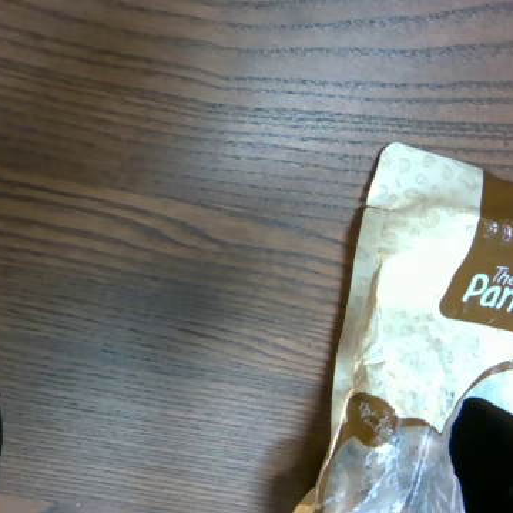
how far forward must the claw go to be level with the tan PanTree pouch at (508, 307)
0.096 m.
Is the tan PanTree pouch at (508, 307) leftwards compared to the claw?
No.
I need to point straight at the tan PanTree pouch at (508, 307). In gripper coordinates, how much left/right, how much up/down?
Right by 0.126 m; down by 0.033 m.
